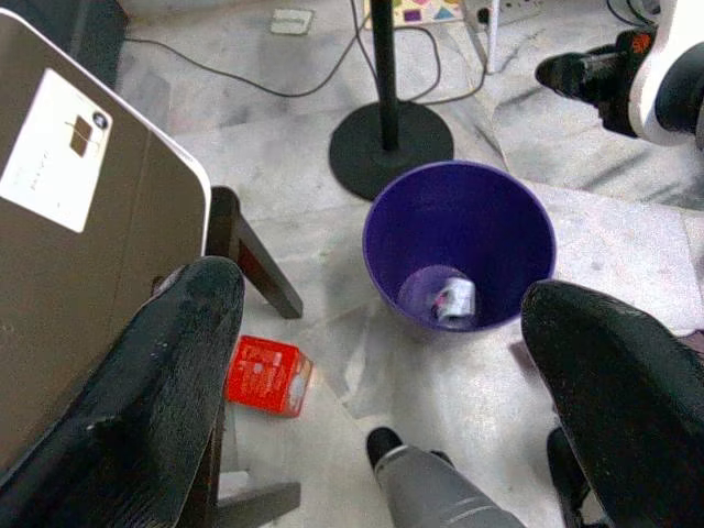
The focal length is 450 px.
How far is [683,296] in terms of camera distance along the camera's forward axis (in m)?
0.853

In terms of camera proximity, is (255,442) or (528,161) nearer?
(255,442)

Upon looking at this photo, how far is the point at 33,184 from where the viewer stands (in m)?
0.257

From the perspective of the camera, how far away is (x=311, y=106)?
1.087 metres

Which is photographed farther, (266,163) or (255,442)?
(266,163)

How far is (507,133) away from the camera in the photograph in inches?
39.76

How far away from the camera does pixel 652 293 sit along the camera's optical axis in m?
0.859

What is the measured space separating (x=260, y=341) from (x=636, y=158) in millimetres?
879

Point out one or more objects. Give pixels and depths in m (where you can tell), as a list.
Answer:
- bin (385,237)
- wad (453,299): 0.831 m
- red box (268,376): 0.731 m

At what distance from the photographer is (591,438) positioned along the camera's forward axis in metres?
0.077

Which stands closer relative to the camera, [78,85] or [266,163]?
[78,85]

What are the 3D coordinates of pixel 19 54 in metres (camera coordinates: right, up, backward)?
(-0.200, 0.125, -0.266)

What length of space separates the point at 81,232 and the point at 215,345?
24.8 cm

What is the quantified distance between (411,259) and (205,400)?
31.07 inches

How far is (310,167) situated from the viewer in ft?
3.348

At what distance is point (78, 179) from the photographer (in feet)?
0.936

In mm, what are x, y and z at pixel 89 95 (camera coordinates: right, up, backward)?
(-181, 115, -304)

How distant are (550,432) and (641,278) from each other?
35.9cm
